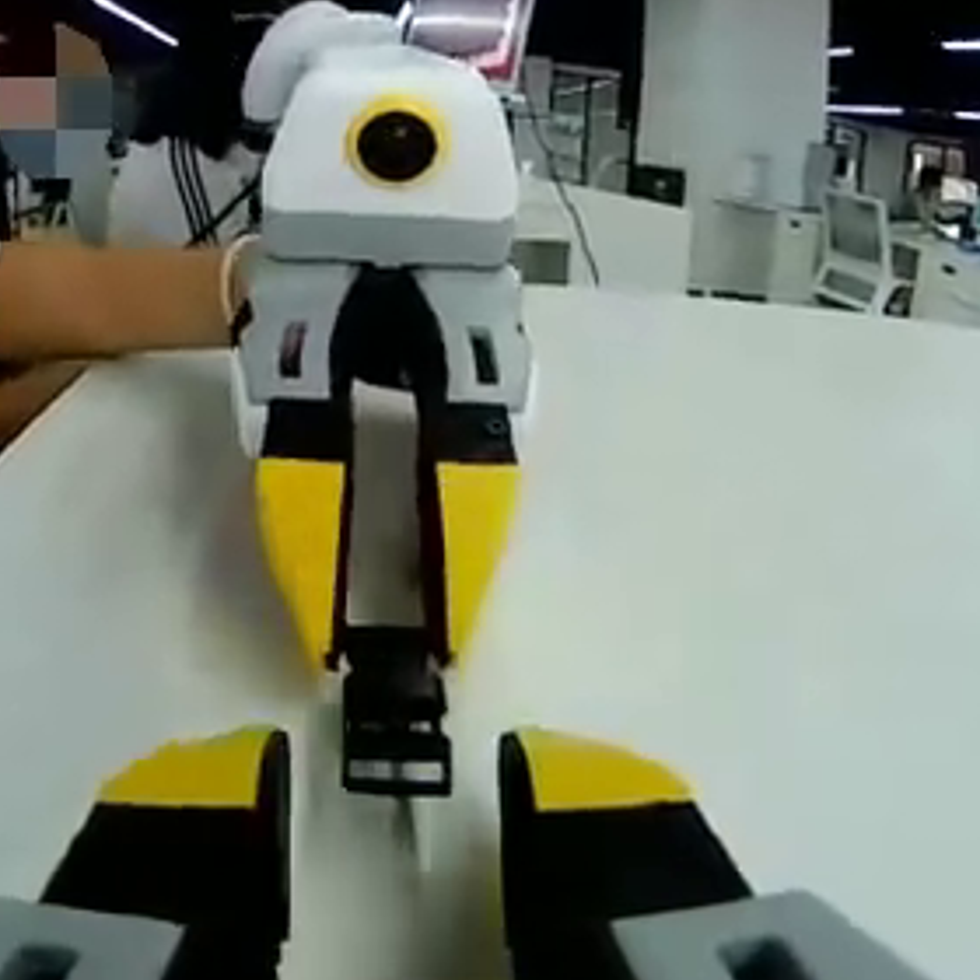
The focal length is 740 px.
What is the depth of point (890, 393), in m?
0.420
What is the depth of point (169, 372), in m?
0.390
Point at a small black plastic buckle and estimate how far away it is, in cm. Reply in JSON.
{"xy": [390, 694], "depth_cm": 13.6}
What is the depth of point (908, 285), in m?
2.512
